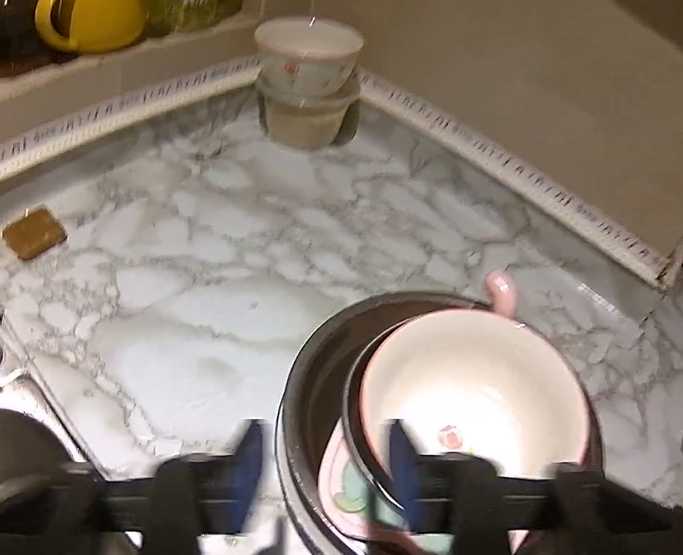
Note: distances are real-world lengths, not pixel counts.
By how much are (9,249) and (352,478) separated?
37.9 cm

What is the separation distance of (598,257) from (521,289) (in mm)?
87

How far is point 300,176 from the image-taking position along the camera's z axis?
1.816 ft

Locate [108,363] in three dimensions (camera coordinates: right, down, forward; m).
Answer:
(-0.170, 0.062, 0.356)

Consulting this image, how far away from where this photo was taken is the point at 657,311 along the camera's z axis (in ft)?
1.637

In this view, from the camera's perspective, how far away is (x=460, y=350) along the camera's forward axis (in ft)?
0.931

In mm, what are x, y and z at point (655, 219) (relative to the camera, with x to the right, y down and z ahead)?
(294, -58, 432)

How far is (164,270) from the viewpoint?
1.410 feet

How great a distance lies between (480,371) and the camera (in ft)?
0.931

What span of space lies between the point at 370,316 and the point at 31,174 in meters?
0.352

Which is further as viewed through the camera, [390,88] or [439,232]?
[390,88]

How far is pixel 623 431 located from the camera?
0.383 m

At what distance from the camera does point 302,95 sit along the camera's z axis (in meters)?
0.526

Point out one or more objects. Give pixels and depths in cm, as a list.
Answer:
- pink bowl [474,392]: 28.6 cm

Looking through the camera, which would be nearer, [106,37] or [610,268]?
[106,37]

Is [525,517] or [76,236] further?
[76,236]

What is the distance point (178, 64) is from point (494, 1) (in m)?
0.327

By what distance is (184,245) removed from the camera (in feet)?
1.489
